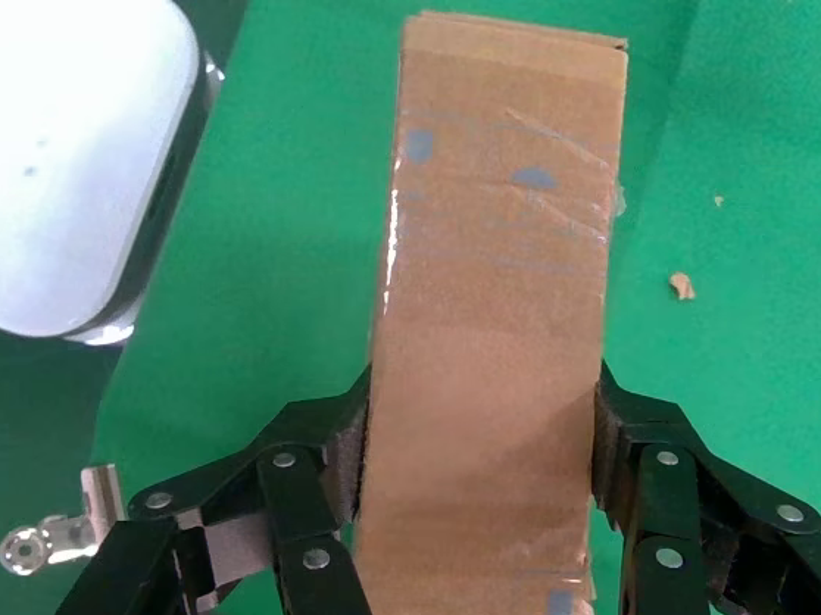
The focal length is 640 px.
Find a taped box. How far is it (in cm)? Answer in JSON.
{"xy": [511, 91], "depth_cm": 14.7}
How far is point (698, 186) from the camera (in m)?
0.409
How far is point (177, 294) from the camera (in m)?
0.388
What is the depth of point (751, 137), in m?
0.414
